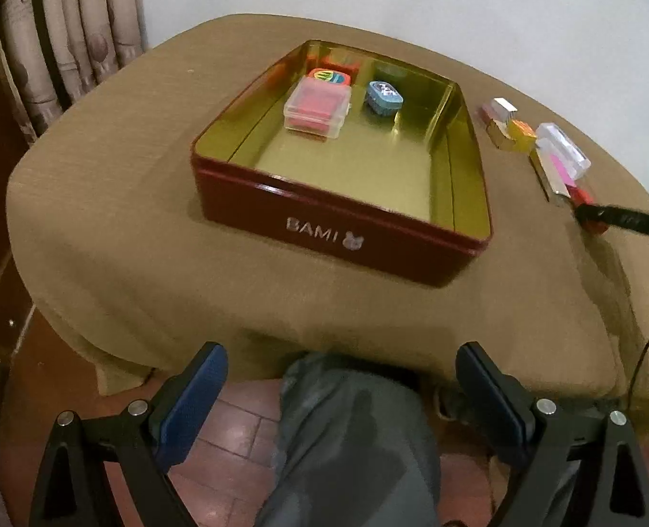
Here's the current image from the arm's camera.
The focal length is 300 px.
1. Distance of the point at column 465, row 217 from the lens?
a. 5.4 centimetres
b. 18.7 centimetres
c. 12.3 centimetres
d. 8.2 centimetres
b.
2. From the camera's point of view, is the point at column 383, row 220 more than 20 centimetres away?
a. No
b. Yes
a.
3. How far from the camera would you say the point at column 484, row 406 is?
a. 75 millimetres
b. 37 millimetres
a.
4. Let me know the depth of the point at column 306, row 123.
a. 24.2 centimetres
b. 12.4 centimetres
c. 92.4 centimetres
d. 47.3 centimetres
a.
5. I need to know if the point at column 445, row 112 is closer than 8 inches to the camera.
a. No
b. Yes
a.
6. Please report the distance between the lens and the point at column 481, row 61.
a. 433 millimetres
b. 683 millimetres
a.
